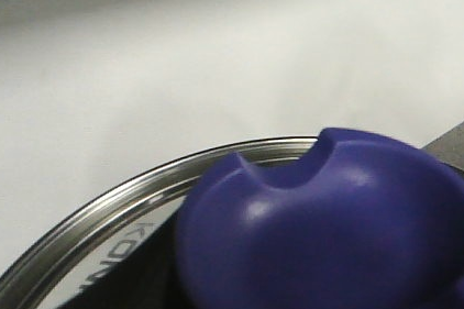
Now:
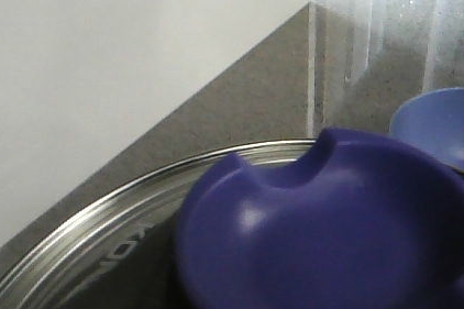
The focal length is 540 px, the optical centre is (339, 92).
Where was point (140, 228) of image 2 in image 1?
on the gripper
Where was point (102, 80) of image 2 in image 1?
[410, 104]
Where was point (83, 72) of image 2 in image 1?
[402, 96]
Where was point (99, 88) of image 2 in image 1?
[407, 109]
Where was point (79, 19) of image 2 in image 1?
[409, 62]
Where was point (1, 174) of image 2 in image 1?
hidden
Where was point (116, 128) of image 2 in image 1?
[409, 138]
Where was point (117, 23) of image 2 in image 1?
[427, 67]
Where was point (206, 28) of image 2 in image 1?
out of view
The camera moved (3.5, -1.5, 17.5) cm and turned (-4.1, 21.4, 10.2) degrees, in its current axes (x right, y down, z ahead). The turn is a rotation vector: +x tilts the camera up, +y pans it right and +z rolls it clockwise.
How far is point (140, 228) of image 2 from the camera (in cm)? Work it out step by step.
Same point in image 1: it moves with the camera, so can't triangulate
Depth ≈ 8.8 cm
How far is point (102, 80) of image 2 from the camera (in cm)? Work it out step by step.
Same point in image 1: (410, 104)
Lens distortion: small
With the camera's turn undone = (410, 104) rotated by (4.1, -21.4, -10.2) degrees = (204, 70)
Disparity in x = 204 − 102 = 102 px
Pixels from centre = 204 − 339 = -135 px
Depth = (focal length × move right − pixels from centre × move ahead) / disparity = (540 × 3.5 − (-135) × 17.5) / 102 = (1890 − (-2362.5)) / 102 = 4252.5 / 102 = 41.7 cm
